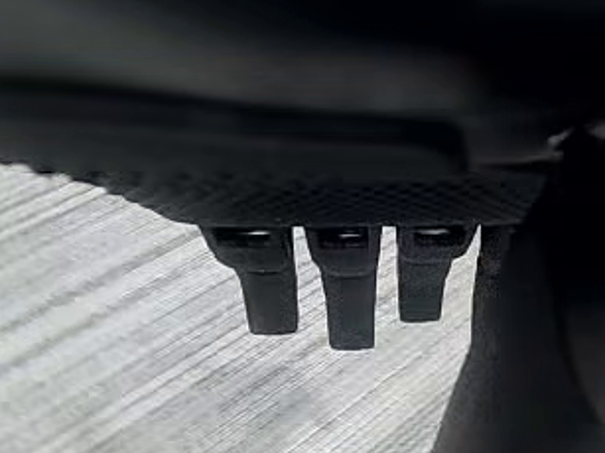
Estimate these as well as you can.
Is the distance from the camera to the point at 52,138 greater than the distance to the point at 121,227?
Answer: no
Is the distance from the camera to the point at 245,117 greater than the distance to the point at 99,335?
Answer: no
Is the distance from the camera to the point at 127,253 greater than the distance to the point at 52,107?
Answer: yes
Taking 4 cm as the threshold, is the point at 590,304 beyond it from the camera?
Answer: yes
